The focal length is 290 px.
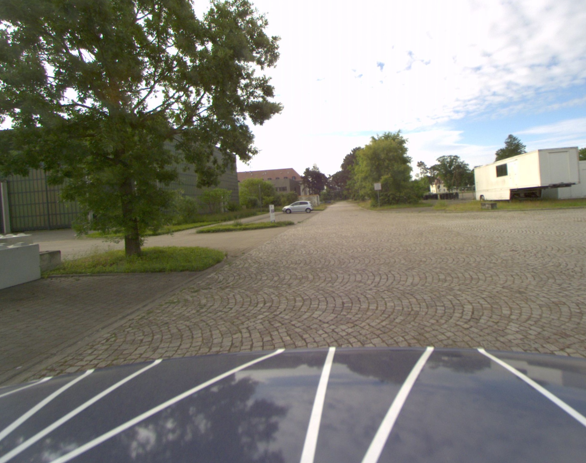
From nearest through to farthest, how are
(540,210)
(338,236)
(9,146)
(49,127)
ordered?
1. (49,127)
2. (9,146)
3. (338,236)
4. (540,210)

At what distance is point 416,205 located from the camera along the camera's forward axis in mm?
30044

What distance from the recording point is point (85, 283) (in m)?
7.44

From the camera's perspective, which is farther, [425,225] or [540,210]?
[540,210]

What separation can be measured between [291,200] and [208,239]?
1223 inches

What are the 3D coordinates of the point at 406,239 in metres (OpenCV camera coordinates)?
(4.18, 0.28, 10.06)

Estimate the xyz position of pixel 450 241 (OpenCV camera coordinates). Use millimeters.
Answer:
(5186, 327, 8901)

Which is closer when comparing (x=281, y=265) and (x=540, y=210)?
(x=281, y=265)

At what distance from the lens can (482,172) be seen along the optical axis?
81.5ft

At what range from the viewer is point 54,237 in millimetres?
24019

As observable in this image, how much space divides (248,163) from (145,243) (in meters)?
3.74

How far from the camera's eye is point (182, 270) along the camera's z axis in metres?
7.28

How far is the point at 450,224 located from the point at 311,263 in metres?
9.19

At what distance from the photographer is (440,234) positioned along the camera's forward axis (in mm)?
10311

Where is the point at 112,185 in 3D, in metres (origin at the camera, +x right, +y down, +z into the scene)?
(-4.50, -1.22, 8.05)

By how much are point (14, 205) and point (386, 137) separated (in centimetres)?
4147

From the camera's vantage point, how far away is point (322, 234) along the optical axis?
13.6 metres

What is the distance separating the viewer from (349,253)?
8482mm

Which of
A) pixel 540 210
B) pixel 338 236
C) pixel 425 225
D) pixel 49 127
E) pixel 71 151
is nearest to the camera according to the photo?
pixel 71 151

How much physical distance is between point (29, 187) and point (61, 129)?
107ft

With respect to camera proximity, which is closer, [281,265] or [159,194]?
[281,265]

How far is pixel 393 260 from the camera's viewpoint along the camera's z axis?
708 centimetres

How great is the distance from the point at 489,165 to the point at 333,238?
67.7 ft
